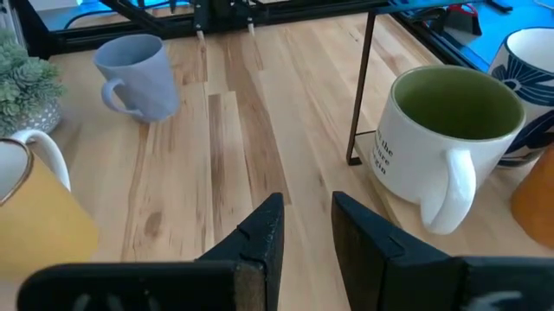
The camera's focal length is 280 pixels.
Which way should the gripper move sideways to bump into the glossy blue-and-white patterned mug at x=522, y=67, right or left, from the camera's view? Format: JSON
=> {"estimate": "right"}
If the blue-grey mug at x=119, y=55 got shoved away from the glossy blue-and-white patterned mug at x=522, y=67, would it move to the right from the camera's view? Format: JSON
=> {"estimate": "no"}
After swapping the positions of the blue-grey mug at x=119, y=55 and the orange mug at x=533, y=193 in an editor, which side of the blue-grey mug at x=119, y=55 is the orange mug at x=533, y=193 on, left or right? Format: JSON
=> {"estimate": "left"}
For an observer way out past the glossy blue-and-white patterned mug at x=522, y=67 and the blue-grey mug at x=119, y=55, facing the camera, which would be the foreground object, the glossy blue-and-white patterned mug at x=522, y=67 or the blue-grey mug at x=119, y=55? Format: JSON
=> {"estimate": "the blue-grey mug"}
